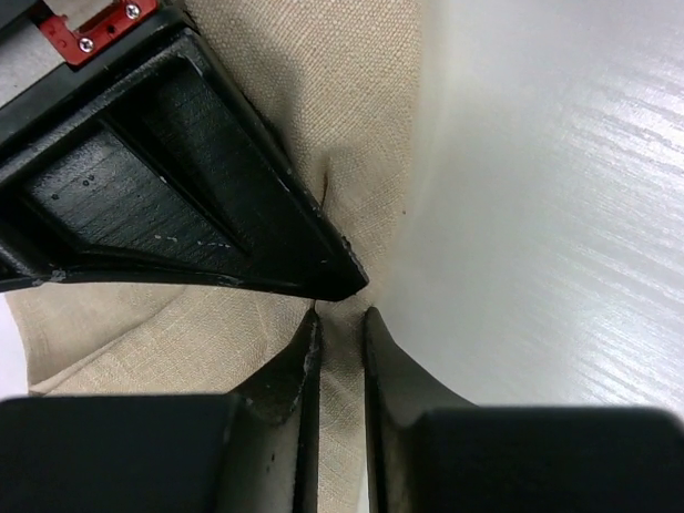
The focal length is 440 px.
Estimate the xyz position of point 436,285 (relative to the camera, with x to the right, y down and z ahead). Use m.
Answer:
(0.031, 0.010, 0.144)

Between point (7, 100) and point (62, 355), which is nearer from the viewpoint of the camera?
point (7, 100)

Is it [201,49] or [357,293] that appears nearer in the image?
[201,49]

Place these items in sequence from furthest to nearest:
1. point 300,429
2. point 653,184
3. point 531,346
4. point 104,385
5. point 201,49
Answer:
1. point 104,385
2. point 531,346
3. point 653,184
4. point 201,49
5. point 300,429

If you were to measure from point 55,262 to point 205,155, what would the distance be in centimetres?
4.2

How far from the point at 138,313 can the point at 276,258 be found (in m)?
0.115

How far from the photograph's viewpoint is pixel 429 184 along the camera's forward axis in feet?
0.456

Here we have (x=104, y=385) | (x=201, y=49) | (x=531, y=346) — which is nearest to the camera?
(x=201, y=49)

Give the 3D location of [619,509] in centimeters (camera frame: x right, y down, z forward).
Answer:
(1.9, 1.7, 2.8)

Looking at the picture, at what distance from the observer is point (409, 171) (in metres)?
0.139

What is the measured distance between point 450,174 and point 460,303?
0.137 ft

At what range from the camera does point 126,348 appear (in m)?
0.202

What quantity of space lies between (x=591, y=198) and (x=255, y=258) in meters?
0.095

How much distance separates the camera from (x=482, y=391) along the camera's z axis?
144 millimetres

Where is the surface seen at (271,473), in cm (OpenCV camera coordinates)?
(-0.9, 2.6, 5.2)

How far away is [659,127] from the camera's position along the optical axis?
11.2 centimetres

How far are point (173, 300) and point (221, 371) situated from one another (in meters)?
0.038

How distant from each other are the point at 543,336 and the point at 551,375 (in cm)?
1.3

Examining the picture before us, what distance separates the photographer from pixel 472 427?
3.2cm

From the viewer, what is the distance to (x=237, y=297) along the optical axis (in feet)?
0.583

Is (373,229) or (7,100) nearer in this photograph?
(7,100)

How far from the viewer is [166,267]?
0.110 meters

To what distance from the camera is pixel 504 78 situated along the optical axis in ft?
0.409
